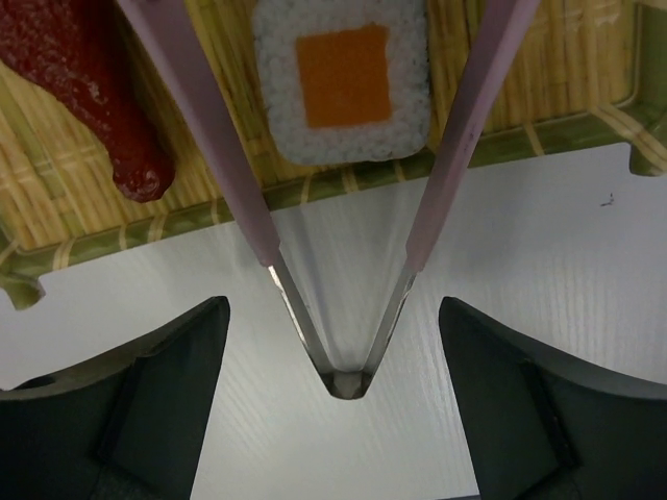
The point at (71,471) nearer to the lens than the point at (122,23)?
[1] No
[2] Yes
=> 2
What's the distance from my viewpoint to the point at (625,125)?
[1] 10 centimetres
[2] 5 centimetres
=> 1
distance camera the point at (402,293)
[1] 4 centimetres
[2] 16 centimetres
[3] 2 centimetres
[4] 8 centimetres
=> 2
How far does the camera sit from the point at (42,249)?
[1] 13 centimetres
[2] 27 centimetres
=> 1
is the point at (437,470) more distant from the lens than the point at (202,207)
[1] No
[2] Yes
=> 2
